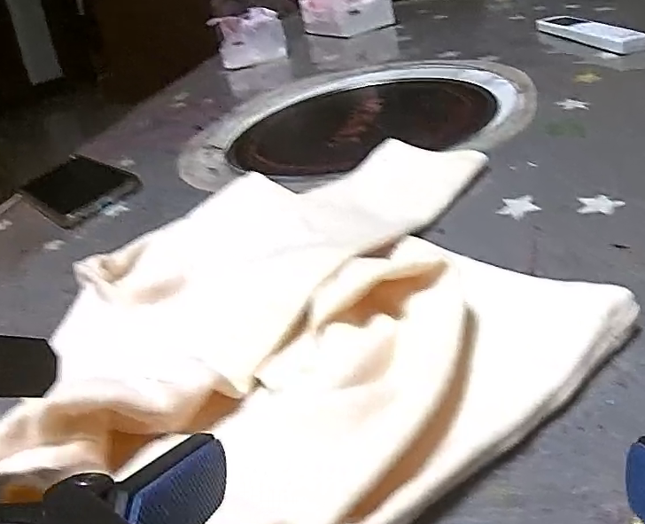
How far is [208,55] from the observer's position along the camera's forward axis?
414.7 centimetres

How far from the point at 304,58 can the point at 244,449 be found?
671 mm

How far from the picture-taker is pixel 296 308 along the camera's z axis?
28.8 cm

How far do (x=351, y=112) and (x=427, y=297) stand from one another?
363 millimetres

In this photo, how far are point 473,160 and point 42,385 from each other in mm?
297

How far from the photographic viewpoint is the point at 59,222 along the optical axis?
0.51m

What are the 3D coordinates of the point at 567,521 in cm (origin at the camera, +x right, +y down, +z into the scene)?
(7.5, 8.2, 18.6)

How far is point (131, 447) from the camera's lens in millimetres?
246

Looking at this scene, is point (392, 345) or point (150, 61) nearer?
point (392, 345)

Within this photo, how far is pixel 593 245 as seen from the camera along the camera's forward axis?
1.031 feet

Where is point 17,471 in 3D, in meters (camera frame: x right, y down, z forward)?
(-0.107, 0.070, 0.202)

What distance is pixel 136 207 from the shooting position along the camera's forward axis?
50.3 cm

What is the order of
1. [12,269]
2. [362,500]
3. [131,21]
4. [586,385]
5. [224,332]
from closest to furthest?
[362,500], [586,385], [224,332], [12,269], [131,21]

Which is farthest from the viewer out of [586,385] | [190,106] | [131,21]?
[131,21]

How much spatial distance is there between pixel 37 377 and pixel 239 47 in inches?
28.29

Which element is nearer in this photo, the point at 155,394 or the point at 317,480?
the point at 317,480

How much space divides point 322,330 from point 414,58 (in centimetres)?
51.3

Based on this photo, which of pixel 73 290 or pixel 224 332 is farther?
pixel 73 290

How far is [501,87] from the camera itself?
0.56m

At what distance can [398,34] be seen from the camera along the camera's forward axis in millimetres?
828

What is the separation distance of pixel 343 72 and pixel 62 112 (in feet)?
13.13

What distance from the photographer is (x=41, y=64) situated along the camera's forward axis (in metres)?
4.71

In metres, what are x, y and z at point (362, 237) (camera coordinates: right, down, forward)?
(0.021, -0.013, 0.349)
